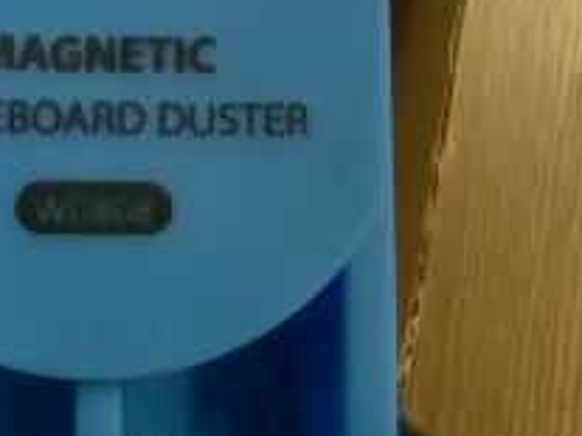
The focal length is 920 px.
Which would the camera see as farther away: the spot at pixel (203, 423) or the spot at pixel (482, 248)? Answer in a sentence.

The spot at pixel (482, 248) is the more distant one.

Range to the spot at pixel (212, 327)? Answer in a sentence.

It's about 75 mm away.

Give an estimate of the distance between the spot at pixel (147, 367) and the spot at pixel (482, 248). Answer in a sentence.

My estimate is 186 mm.

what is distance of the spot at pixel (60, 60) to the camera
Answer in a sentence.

It's roughly 72 mm from the lens.

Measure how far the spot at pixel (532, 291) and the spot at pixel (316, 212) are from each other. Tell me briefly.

Roughly 184 mm in a straight line.

